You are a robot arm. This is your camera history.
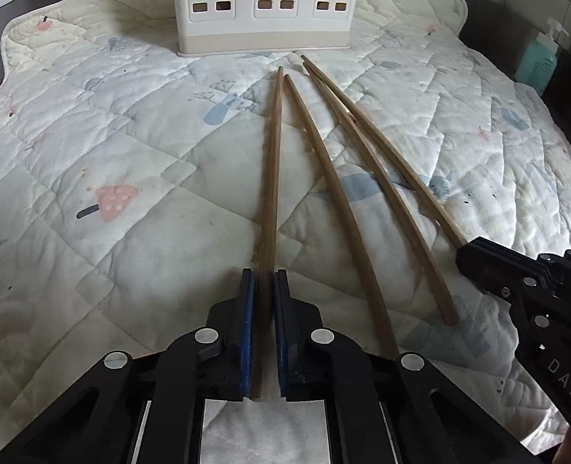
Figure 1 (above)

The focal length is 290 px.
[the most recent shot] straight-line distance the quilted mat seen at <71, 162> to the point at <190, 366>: 16.7 centimetres
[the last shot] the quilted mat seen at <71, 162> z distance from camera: 15.3 centimetres
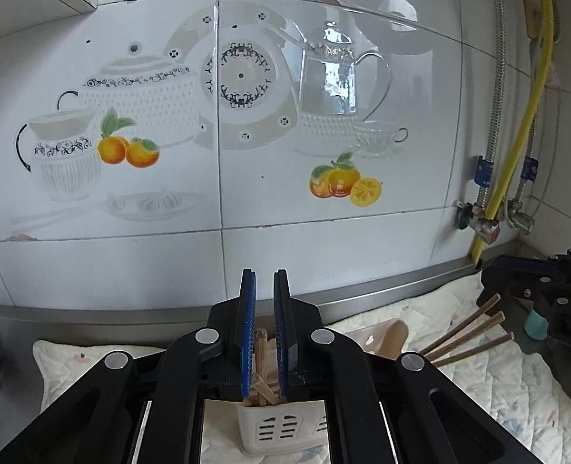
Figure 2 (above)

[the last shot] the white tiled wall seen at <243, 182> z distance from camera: 30.3 centimetres
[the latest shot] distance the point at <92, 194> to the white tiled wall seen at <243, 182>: 16.6 centimetres
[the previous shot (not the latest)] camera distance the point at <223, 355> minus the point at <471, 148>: -12.4 centimetres
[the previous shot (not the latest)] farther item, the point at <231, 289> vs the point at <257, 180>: the point at <257, 180>
